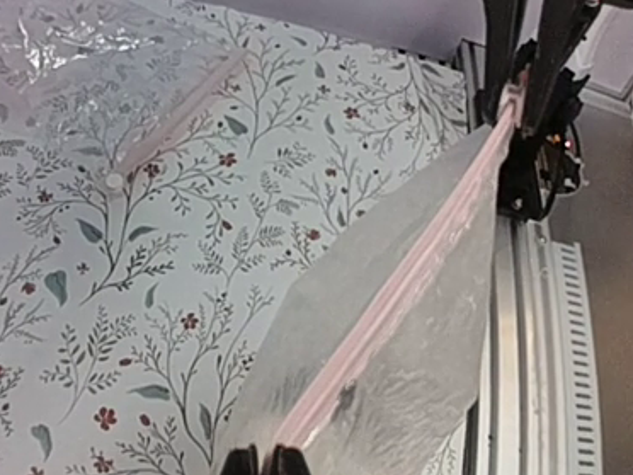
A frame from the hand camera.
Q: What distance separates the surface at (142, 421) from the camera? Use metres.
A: That's 0.403 m.
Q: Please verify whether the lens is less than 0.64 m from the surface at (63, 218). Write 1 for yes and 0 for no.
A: 1
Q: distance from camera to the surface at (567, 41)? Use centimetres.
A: Roughly 17.7 cm from the viewpoint.
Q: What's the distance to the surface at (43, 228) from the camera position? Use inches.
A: That's 18.6 in.
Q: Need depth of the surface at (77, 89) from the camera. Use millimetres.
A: 577 mm, roughly.
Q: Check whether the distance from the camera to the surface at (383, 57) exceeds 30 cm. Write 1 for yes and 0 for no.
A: 1
